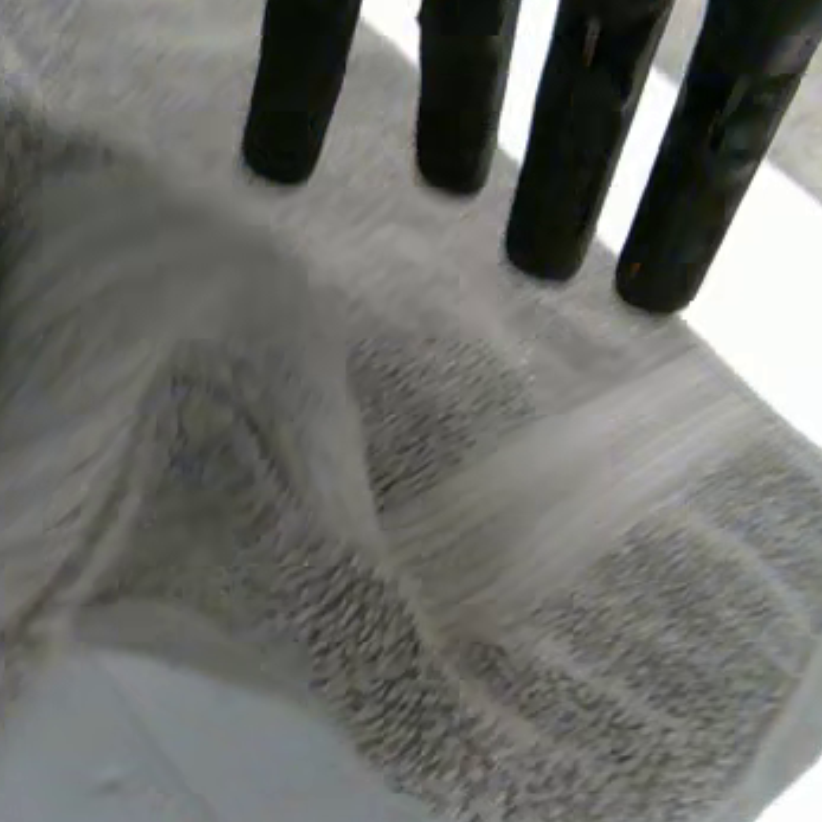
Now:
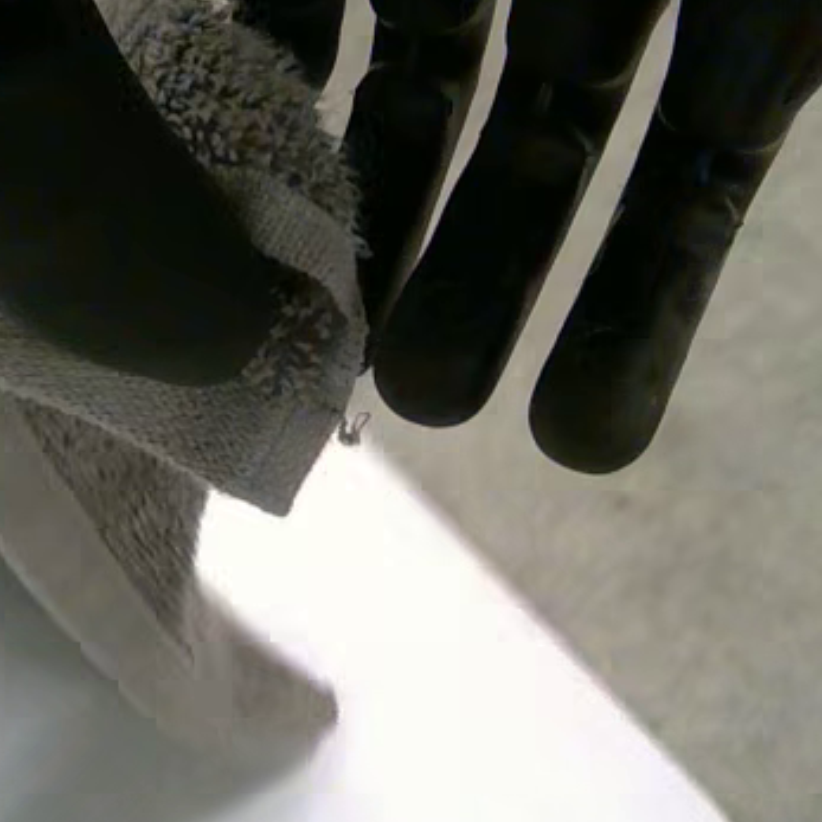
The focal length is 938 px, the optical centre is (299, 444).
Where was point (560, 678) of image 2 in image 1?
out of view
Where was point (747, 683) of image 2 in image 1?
out of view
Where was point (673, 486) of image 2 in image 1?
out of view
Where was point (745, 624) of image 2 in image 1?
out of view
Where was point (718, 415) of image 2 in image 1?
out of view
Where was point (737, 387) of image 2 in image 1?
out of view
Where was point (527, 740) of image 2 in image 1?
out of view
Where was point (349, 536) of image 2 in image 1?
out of view
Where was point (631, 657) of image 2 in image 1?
out of view
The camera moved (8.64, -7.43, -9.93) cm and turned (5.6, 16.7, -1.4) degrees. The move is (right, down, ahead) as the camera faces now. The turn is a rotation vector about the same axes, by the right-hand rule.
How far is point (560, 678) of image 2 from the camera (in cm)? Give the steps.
In image 1: out of view, so can't triangulate
Estimated depth ~ 64.9 cm
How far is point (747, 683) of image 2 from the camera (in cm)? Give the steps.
In image 1: out of view, so can't triangulate
Estimated depth ~ 63.7 cm
